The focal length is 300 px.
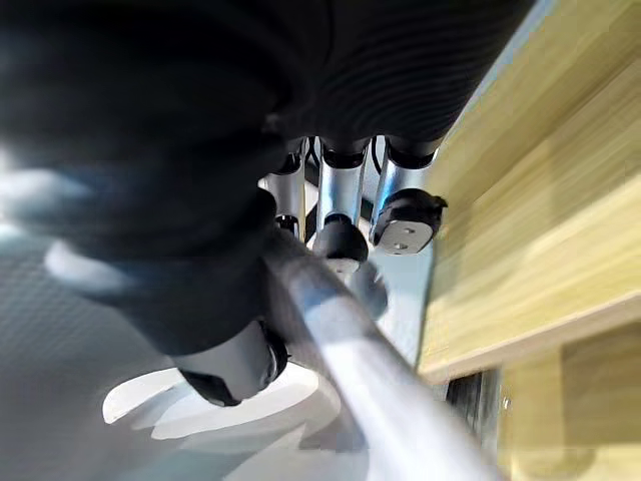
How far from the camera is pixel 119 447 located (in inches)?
4.02

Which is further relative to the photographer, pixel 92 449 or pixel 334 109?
pixel 92 449

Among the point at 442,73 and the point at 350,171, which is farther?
the point at 350,171

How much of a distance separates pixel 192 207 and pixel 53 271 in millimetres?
24

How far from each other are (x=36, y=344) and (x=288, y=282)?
0.06 metres

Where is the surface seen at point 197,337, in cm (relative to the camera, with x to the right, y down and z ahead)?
(-2.4, 1.8, 6.4)

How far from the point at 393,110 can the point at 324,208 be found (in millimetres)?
74

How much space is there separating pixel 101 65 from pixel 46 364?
0.07 m

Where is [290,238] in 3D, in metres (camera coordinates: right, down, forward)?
(-0.005, -0.004, 0.079)

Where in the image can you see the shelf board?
(511, 201)

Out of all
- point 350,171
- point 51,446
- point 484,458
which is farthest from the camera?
point 350,171

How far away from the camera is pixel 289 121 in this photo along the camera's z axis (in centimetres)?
6.2

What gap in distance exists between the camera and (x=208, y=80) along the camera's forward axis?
0.04 metres

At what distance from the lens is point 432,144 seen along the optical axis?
10.5 centimetres

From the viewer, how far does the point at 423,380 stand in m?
0.05

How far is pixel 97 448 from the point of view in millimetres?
95

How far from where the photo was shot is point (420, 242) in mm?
136

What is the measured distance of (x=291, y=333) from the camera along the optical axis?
77 millimetres
